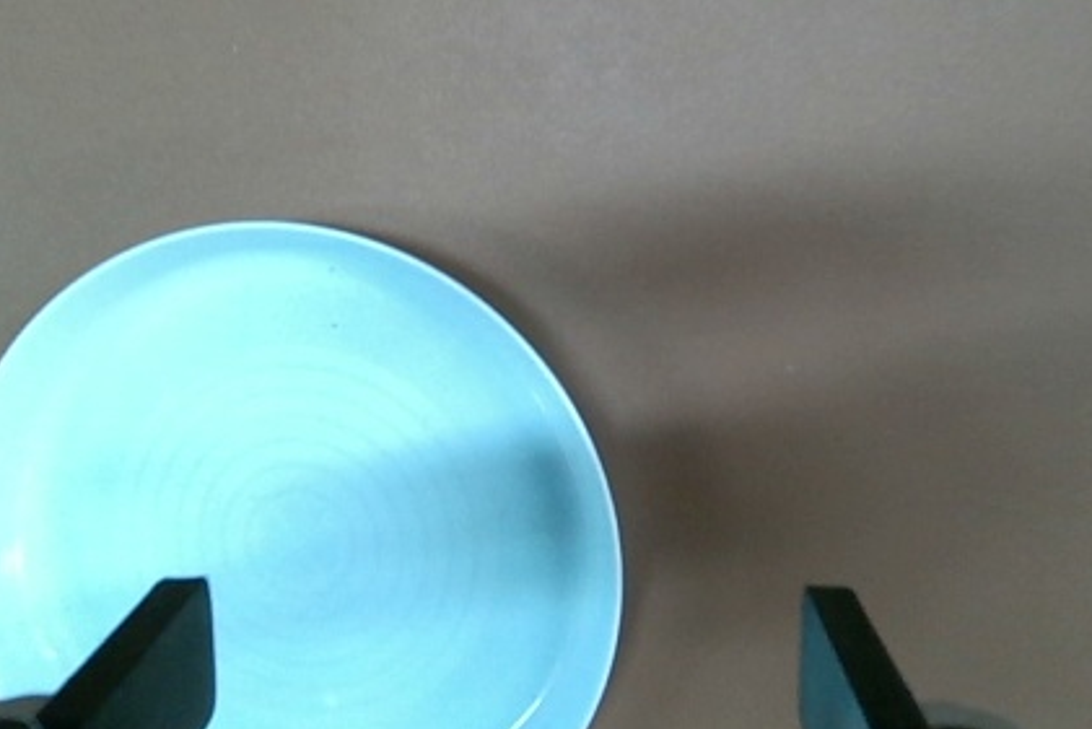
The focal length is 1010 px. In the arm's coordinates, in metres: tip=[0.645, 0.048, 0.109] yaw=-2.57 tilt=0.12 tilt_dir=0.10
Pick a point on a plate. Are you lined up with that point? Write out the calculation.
Plate: at (278, 411)
Spot straight below the gripper: (579, 445)
Error right in the picture ≈ -0.083 m
Error up in the picture ≈ 0.007 m
Picture right, in the arm's axes = (cos(yaw), sin(yaw)) = (cos(-2.57), sin(-2.57)) = (-0.841, -0.541)
Picture up, in the arm's axes = (-sin(yaw), cos(yaw)) = (0.541, -0.841)
Move = error right × picture right + error up × picture up = -0.083 × (-0.841, -0.541) + 0.007 × (0.541, -0.841) = (0.074, 0.039) m
Target = tip + move = (0.645, 0.048) + (0.074, 0.039) = (0.719, 0.087) m
Length of the move = √(0.074² + 0.039²) = 0.084 m
Lined up (within 0.02 m)? 0.084 ≥ 0.02, so no
